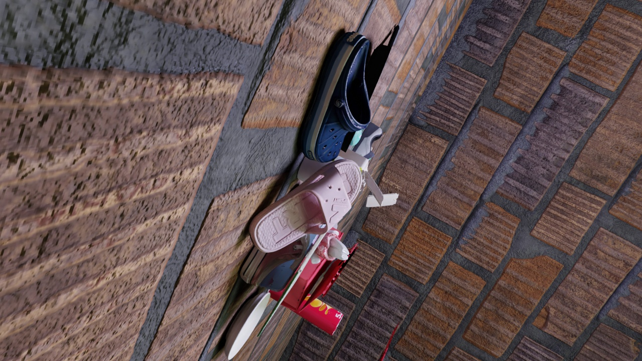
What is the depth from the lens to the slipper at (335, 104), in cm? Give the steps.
Edges: (364, 36), (320, 162)
Real size parallel to the image plane: about 22.2 cm
Size in the image = sqrt((364 - 320)^2 + (162 - 36)^2) = 133 px
Focal length: about 460 px
Distance from the camera = focal length * real size / size in the image = 460 * 22.2 / 133 = 76.8 cm
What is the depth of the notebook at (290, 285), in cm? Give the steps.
Edges: (323, 233), (257, 336)
Real size parallel to the image plane: about 25.8 cm
Size in the image = sqrt((323 - 257)^2 + (336 - 233)^2) = 122 px
Distance from the camera = focal length * real size / size in the image = 460 * 25.8 / 122 = 97.3 cm
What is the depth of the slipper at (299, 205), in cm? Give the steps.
Edges: (257, 248), (361, 171)
Real size parallel to the image plane: about 22.6 cm
Size in the image = sqrt((361 - 257)^2 + (248 - 171)^2) = 129 px
Distance from the camera = focal length * real size / size in the image = 460 * 22.6 / 129 = 80.6 cm
